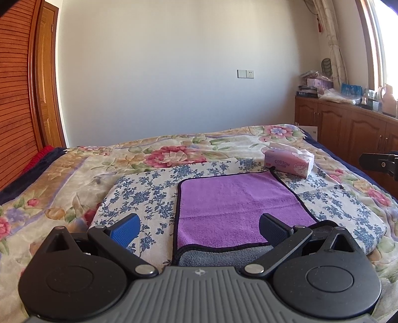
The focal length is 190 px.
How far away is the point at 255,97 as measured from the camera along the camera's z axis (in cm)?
167.9

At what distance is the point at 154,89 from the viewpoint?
154.9cm

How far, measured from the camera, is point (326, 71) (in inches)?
58.04

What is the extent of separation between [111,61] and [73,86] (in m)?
0.485

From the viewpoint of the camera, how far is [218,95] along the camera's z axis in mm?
1646

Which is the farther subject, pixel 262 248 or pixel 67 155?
pixel 67 155

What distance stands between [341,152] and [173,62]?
64.78 inches

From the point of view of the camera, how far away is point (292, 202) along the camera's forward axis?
38.6cm

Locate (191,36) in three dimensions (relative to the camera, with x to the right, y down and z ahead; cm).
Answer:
(-8.7, -125.4, 137.4)

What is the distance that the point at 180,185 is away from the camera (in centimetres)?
50.7

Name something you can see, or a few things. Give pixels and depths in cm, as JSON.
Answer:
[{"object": "once-folded purple towel", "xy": [238, 208], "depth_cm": 38.9}]

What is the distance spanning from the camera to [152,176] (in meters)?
0.583

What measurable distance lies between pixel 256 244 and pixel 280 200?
163 mm

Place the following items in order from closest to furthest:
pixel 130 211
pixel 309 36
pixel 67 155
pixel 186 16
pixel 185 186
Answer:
pixel 130 211 < pixel 185 186 < pixel 67 155 < pixel 186 16 < pixel 309 36

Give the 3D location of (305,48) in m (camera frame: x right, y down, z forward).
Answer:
(1.162, -1.382, 1.464)

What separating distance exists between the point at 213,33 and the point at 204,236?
5.815 feet

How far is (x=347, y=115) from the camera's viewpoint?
1.028 metres

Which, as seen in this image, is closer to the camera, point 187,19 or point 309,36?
point 187,19
